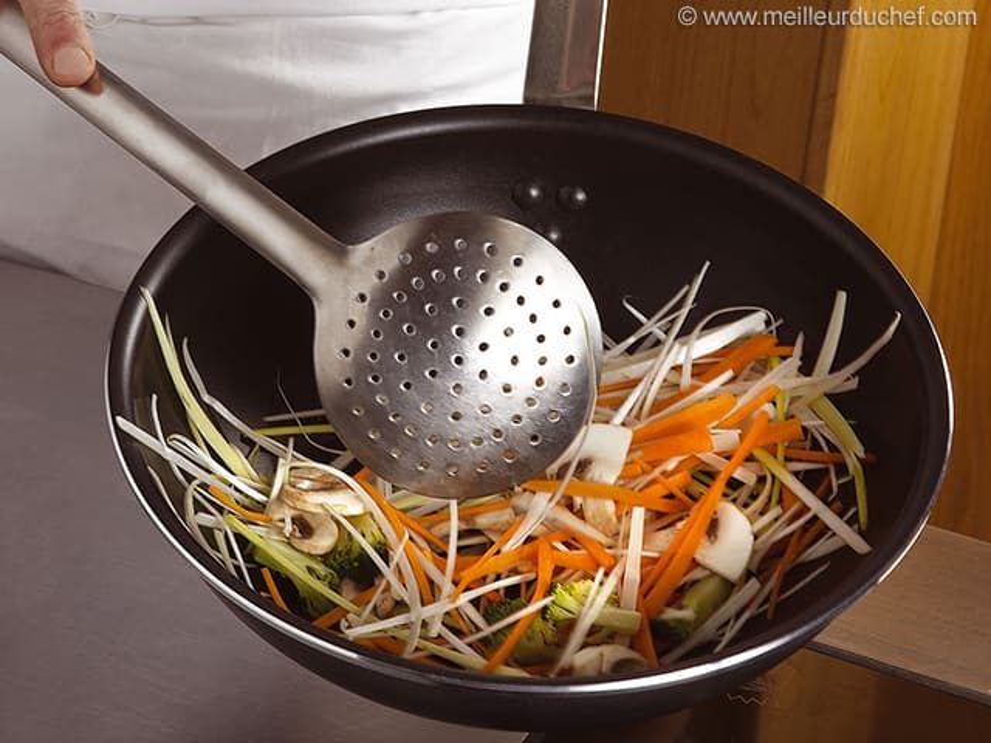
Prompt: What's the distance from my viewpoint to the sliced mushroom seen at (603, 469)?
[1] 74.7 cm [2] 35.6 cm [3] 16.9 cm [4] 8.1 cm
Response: 1

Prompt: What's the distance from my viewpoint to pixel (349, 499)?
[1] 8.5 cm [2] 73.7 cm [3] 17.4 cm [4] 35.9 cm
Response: 2

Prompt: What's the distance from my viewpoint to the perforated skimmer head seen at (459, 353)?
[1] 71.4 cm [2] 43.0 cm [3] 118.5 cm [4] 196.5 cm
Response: 1

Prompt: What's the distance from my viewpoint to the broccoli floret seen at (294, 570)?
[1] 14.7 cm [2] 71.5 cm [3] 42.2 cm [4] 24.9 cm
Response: 2

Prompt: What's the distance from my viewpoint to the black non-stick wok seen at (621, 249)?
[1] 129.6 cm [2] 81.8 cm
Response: 2

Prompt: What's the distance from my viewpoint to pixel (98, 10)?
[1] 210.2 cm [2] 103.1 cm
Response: 2

